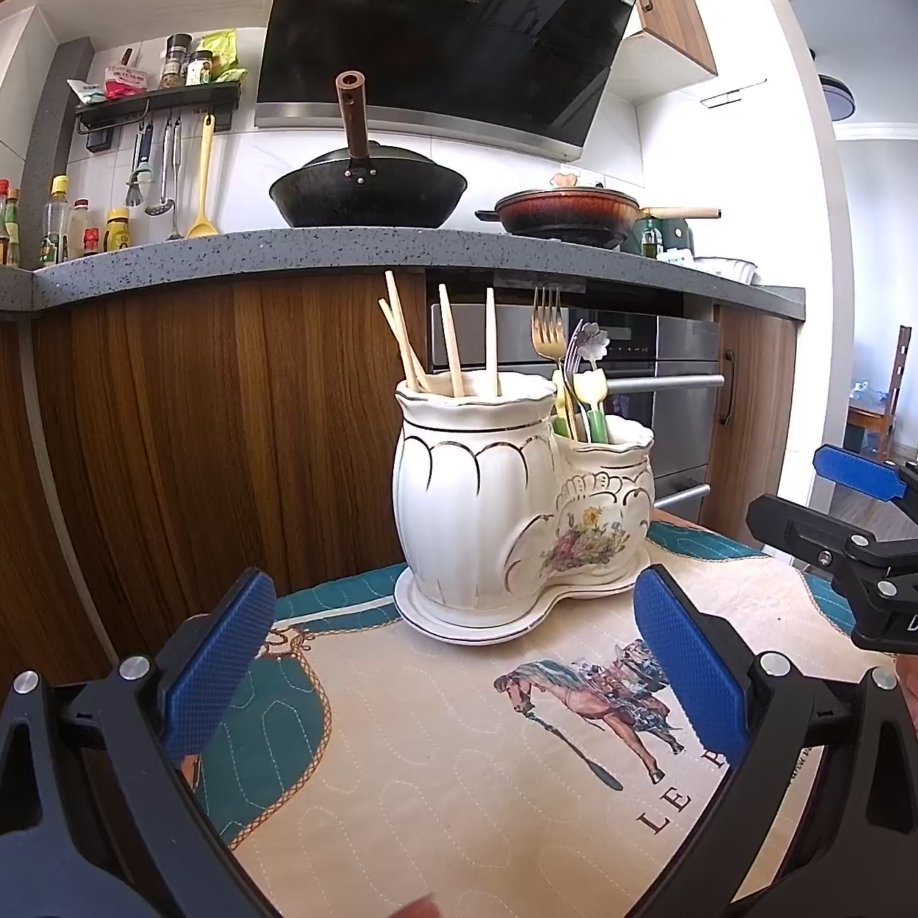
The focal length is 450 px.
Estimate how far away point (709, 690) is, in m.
0.065
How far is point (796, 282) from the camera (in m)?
0.855
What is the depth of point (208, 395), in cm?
42.0
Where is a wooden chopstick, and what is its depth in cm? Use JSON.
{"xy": [457, 384], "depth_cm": 26.3}
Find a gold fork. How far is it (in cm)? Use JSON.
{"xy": [550, 322], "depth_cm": 33.5}
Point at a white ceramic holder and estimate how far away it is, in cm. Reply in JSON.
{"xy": [514, 519], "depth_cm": 21.3}
